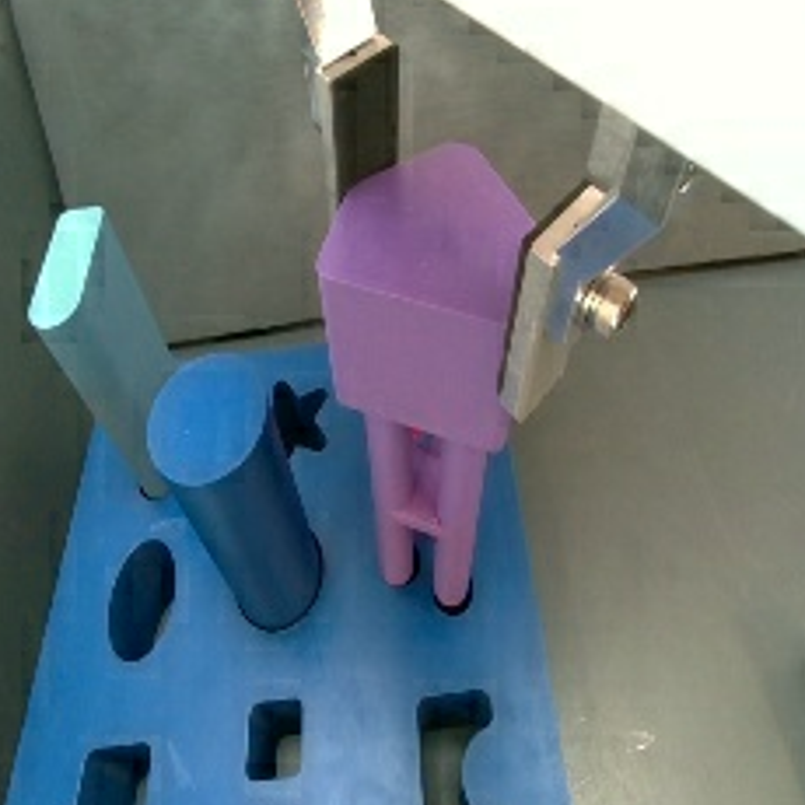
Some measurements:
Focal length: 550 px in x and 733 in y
[INFO] the blue cylinder at pixel [215, 442] vs the blue board at pixel [148, 670] closest: the blue cylinder
[INFO] width across the blue cylinder at pixel [215, 442]: 4.0 cm
[INFO] distance the blue cylinder at pixel [215, 442] to the blue board at pixel [148, 670]: 12.0 cm
